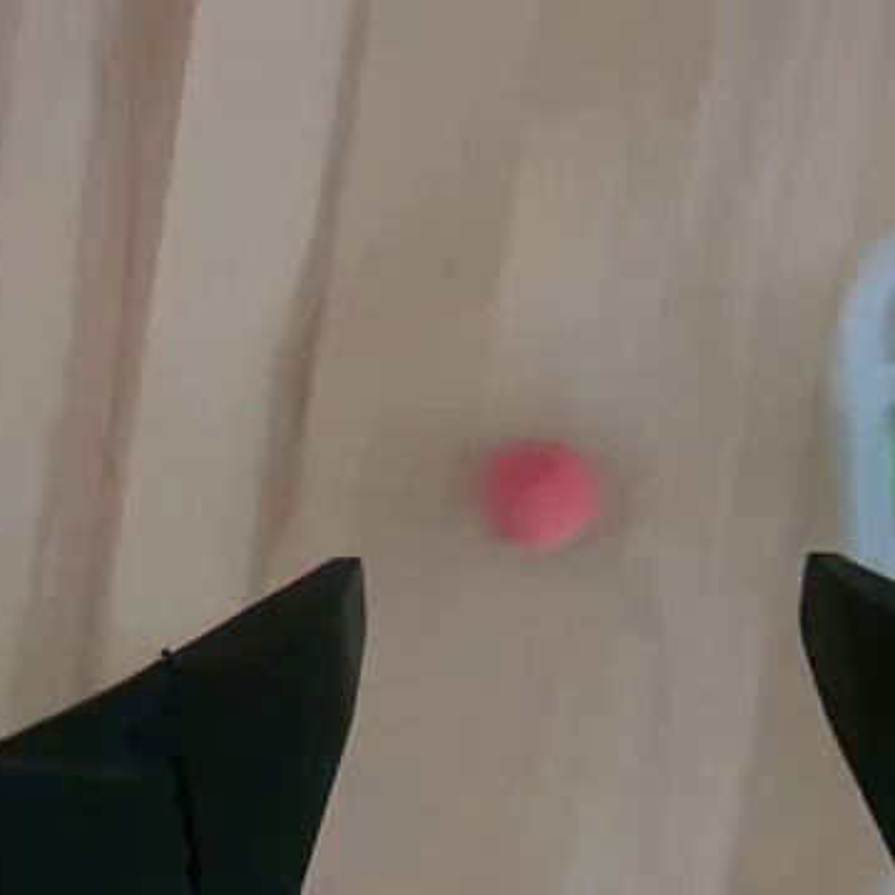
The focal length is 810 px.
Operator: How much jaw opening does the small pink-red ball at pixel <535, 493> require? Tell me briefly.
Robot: 3.4 cm
